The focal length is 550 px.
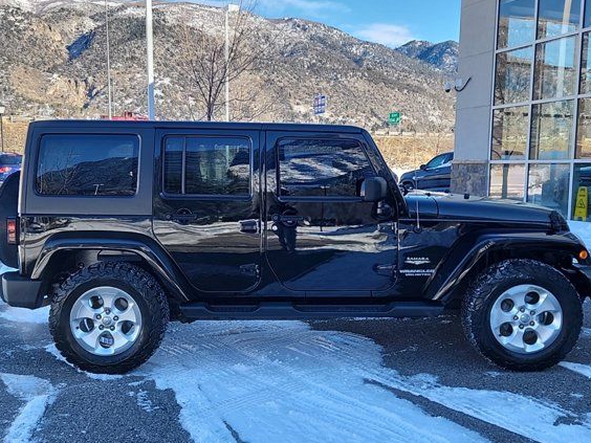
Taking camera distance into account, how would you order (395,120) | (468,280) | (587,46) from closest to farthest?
1. (468,280)
2. (587,46)
3. (395,120)

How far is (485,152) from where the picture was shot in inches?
538

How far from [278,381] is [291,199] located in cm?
131

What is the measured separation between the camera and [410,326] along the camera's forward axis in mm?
5255

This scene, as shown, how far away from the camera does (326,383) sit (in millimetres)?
3796

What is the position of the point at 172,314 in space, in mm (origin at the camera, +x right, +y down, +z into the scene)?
(-971, 736, 4332)

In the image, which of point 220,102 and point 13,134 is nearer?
point 220,102

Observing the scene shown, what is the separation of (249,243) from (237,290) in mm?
381

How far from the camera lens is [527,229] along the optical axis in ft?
13.6

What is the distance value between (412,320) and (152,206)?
2869 mm

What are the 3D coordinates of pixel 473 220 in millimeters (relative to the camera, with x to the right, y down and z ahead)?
(1343, -8, 4136)

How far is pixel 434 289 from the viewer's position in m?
4.14

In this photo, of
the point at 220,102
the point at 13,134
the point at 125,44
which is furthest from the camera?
the point at 125,44

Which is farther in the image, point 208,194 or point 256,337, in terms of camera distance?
point 256,337

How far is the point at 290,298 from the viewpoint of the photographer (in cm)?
419

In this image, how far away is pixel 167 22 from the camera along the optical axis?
70941 mm

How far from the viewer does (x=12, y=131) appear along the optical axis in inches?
1811

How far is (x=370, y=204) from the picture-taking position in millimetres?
4094

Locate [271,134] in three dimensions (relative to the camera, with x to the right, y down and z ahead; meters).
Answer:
(-0.18, -0.65, 4.13)

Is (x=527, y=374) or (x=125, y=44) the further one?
(x=125, y=44)

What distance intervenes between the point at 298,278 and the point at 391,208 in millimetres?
871

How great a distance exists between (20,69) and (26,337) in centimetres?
7164

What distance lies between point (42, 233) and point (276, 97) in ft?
200
